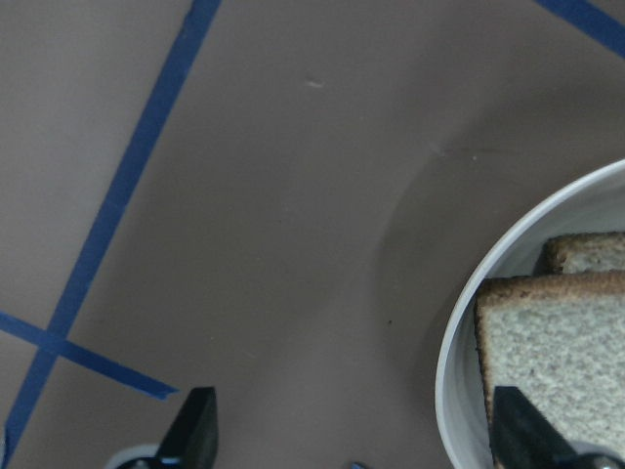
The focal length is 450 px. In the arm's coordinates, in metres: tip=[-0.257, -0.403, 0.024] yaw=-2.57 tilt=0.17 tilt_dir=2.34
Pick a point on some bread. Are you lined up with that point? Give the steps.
Bread: at (562, 357)
Going straight down, the gripper lands at: (339, 336)
Gap right in the image ≈ 0.085 m
Gap up in the image ≈ 0.003 m
Image right, in the arm's axes = (cos(yaw), sin(yaw)) = (cos(-2.57), sin(-2.57)) = (-0.841, -0.541)
Image up, in the arm's axes = (-sin(yaw), cos(yaw)) = (0.541, -0.841)
Move = gap right × image right + gap up × image up = 0.085 × (-0.841, -0.541) + 0.003 × (0.541, -0.841) = (-0.070, -0.049) m
Goal = tip + move = (-0.257, -0.403) + (-0.070, -0.049) = (-0.327, -0.452) m
Length of the move = √((-0.070)² + (-0.049)²) = 0.085 m
Lined up (within 0.02 m)? 0.085 ≥ 0.02, so no
